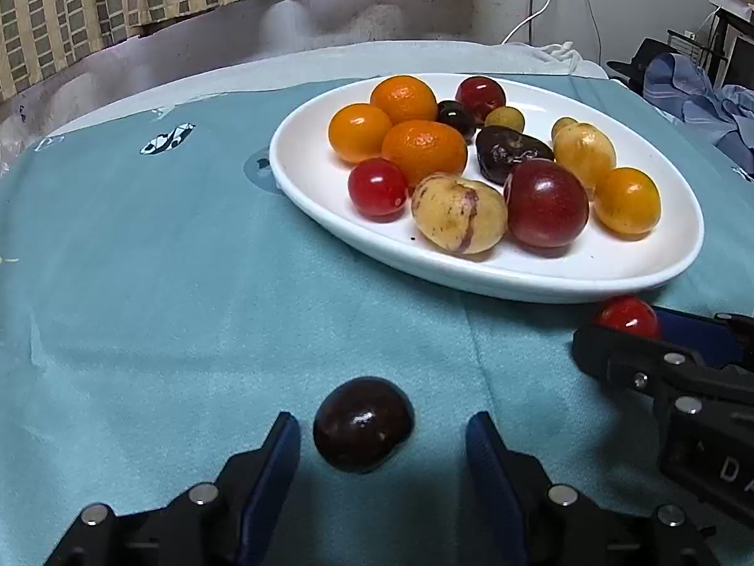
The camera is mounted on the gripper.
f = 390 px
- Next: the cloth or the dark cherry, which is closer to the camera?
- the dark cherry
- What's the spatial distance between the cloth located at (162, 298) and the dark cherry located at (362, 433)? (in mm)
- ~118 mm
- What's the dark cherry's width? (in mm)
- ~32 mm
